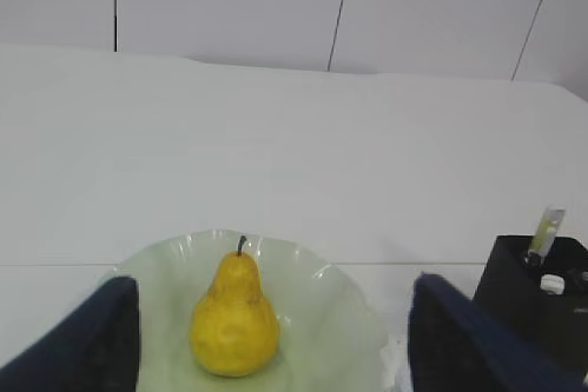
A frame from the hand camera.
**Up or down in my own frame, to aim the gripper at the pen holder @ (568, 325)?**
Down.

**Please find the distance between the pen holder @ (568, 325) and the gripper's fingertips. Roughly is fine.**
16 inches.

